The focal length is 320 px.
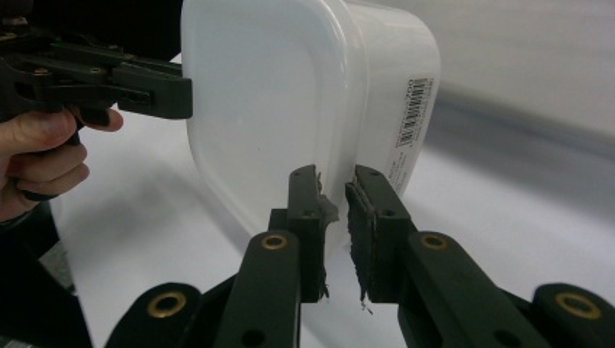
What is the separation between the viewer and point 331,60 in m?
0.093

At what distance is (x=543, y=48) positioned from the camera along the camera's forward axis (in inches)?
8.52

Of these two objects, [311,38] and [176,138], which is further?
[176,138]

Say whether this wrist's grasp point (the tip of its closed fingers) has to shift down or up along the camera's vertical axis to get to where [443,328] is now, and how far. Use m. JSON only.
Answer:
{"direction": "down", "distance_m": 0.019}

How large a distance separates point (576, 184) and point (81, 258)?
373mm

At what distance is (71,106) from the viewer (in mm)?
196

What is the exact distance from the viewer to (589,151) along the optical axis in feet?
0.597

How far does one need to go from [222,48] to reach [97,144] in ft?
1.016

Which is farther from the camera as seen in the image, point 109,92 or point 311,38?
point 109,92

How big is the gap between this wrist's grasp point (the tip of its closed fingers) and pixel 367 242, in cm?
3.5

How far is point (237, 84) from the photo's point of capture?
0.534 feet

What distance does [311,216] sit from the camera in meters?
0.077

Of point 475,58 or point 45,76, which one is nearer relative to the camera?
point 45,76

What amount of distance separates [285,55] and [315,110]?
26mm

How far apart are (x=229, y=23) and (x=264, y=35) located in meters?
0.032

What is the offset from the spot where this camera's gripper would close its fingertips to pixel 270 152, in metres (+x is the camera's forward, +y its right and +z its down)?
(0.043, -0.027, -0.017)

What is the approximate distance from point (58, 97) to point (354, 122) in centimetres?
16.8

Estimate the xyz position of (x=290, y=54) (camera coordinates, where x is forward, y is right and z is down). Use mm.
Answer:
(113, -6, -43)

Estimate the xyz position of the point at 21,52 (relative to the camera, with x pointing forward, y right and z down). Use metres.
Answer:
(0.179, -0.163, -0.069)

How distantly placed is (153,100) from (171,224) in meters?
0.123

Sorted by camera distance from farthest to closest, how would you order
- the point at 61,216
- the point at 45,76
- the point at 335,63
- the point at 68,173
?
the point at 61,216 → the point at 68,173 → the point at 45,76 → the point at 335,63

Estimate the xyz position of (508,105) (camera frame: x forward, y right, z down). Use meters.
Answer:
(0.202, 0.130, -0.044)

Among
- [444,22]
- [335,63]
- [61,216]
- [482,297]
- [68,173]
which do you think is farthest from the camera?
[61,216]

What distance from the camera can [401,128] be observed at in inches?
5.11

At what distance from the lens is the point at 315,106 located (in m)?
0.108

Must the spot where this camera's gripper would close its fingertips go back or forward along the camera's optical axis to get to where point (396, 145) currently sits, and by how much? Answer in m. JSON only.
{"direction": "forward", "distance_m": 0.025}

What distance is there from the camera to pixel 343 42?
0.297 ft
